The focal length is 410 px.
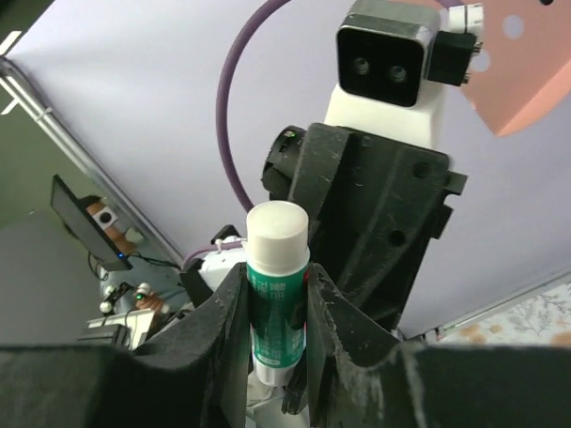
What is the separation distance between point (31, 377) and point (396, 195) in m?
0.172

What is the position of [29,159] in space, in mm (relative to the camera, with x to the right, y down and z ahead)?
(-1668, -357, 2608)

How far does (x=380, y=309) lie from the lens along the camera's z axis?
194mm

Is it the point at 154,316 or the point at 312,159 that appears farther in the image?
the point at 154,316

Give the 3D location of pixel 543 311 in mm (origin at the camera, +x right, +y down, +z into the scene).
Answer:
(437, 165, 685)

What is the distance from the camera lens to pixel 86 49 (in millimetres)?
741

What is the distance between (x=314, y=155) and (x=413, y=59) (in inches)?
2.41

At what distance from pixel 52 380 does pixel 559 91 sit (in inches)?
15.53

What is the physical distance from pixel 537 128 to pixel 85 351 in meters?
0.811

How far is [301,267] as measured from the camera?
12.1cm

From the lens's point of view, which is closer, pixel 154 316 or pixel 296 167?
pixel 296 167

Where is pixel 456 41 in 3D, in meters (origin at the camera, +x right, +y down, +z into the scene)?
(0.074, -0.074, 0.176)

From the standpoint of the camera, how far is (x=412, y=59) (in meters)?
0.180

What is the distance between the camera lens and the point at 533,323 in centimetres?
67.8

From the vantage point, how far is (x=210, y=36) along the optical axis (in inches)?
27.55

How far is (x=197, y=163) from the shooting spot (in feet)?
2.633

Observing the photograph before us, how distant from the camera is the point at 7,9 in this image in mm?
2280

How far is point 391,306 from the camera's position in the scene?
195mm

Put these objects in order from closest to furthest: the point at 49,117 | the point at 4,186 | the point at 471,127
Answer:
the point at 471,127 < the point at 49,117 < the point at 4,186

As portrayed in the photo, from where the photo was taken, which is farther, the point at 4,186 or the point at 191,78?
the point at 4,186

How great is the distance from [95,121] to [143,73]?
147 mm

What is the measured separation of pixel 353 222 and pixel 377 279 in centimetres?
3.6

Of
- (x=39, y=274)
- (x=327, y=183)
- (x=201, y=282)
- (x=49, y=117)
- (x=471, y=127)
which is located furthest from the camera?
(x=39, y=274)
